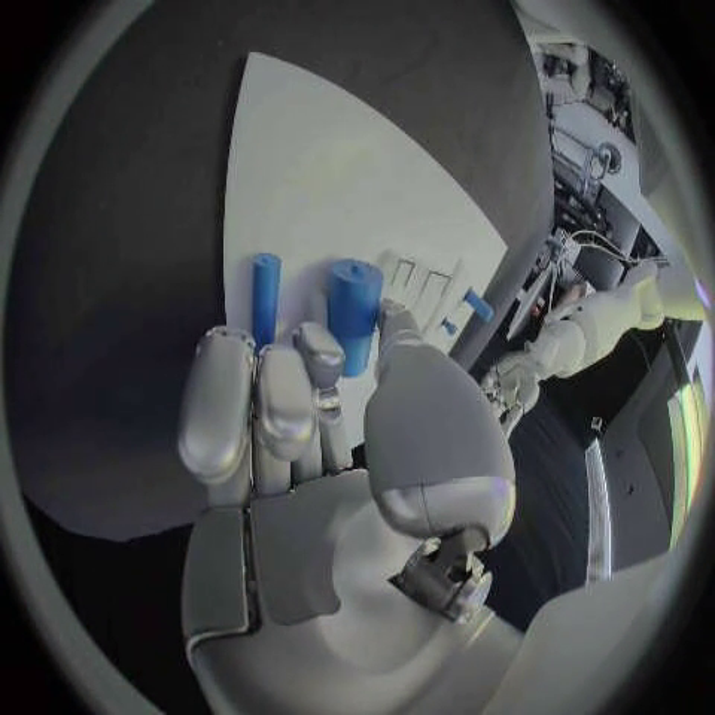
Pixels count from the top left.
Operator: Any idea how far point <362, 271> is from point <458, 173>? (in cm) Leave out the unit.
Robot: 12.1
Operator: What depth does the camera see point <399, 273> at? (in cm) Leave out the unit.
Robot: 14.9
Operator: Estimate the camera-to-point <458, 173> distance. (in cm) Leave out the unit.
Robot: 13.1
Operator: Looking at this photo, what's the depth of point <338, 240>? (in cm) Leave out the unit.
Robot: 11.7
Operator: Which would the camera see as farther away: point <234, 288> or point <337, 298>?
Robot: point <337, 298>
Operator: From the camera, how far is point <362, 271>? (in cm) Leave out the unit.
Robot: 11.6
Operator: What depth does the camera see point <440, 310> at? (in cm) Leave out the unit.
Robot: 23.4
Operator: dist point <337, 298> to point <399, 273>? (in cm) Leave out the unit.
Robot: 6.1
